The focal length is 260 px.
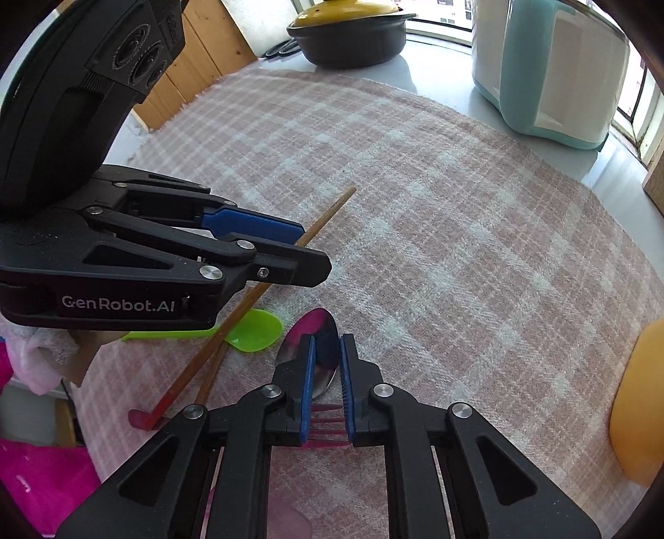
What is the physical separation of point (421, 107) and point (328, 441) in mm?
264

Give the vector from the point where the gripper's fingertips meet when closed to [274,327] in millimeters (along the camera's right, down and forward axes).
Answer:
(-30, -9, 6)

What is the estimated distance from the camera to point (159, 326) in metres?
0.059

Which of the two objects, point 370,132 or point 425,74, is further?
point 425,74

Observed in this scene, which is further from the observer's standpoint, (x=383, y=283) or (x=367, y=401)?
(x=383, y=283)

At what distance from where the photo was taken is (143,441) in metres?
0.132

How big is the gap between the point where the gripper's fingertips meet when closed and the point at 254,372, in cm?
4.7

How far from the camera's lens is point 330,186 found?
6.73 inches

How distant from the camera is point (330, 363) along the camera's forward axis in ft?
0.374

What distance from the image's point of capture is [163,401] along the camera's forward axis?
5.24 inches

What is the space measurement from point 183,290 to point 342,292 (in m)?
0.093

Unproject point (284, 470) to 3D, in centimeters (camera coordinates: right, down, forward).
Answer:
(-2.3, 10.6, 10.8)

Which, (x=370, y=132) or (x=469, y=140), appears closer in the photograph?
(x=469, y=140)

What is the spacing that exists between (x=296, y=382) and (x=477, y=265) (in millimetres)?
111

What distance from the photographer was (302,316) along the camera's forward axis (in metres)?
0.133

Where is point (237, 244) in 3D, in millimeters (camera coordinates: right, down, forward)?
(-32, -11, 86)

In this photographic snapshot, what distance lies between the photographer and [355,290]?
0.453 feet

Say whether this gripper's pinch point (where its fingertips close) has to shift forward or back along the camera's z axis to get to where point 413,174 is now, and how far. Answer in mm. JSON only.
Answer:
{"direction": "forward", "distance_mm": 29}

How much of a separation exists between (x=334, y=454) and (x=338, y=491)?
2.3 centimetres

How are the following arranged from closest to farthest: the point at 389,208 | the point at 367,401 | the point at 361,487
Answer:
the point at 367,401 < the point at 361,487 < the point at 389,208

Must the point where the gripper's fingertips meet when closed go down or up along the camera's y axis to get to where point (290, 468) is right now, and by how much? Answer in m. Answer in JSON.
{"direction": "down", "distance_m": 0.067}

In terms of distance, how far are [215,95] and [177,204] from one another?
37.7 cm

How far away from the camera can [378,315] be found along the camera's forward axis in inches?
5.11

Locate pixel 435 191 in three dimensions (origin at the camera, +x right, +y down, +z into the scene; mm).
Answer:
(70, -55, 148)

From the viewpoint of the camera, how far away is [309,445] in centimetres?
10.9

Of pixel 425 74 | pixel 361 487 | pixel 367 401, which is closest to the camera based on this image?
pixel 367 401

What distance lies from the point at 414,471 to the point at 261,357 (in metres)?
0.110
